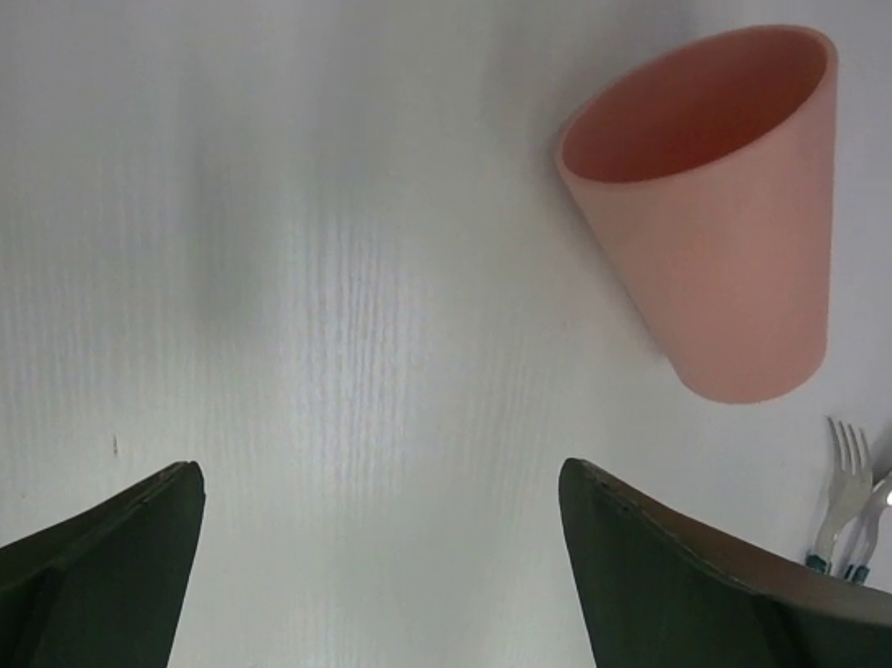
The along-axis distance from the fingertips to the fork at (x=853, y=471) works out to 14.7 centimeters.
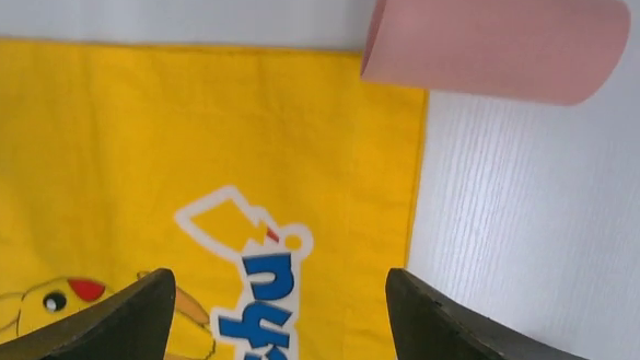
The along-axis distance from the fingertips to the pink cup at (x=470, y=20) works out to 13.1 centimeters.
